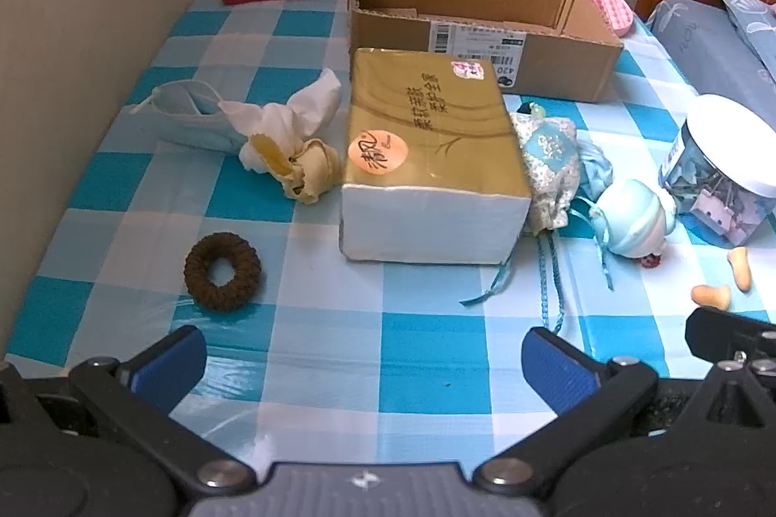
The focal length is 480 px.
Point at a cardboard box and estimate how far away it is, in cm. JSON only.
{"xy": [433, 188], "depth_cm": 22.5}
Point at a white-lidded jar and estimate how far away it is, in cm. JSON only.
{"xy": [728, 168], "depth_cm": 24.6}
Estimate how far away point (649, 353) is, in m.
0.230
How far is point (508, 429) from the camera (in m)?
0.205
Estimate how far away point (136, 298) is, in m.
0.244
